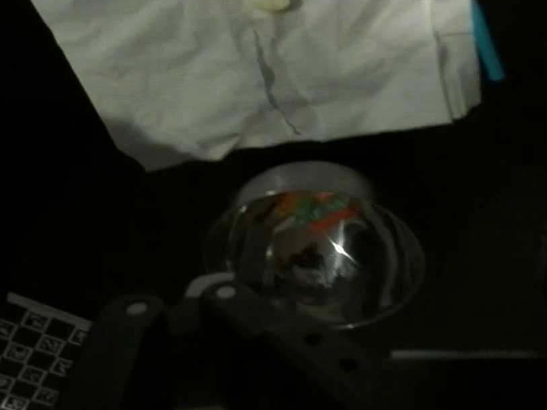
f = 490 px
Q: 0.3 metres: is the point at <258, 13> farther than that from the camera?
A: no
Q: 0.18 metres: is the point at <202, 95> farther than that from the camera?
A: yes
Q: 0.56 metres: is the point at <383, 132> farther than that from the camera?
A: no
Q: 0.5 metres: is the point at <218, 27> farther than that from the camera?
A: no
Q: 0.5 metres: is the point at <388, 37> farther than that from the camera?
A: no
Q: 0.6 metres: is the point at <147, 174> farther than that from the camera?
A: no
